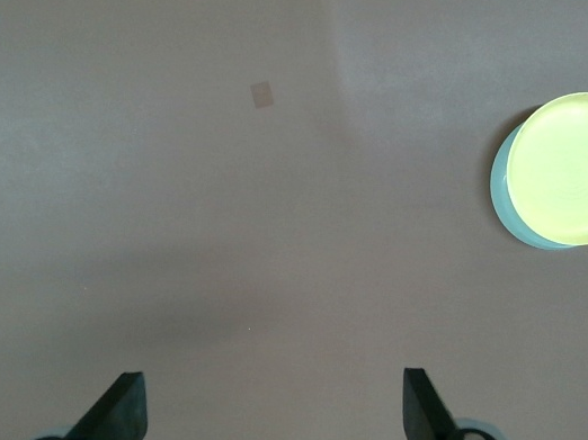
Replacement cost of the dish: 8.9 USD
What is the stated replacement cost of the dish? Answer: 8.9 USD
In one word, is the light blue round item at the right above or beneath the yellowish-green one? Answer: Beneath
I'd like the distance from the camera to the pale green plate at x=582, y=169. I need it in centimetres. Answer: Roughly 53.2 cm.
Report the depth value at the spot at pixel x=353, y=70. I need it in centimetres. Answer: Roughly 53.9 cm.
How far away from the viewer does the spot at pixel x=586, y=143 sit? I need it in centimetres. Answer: Roughly 52.7 cm.
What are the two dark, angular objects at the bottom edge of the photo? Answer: They are the fingers of the gripper.
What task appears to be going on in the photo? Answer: No specific task is clearly under way, as nothing is visibly being held or moved.
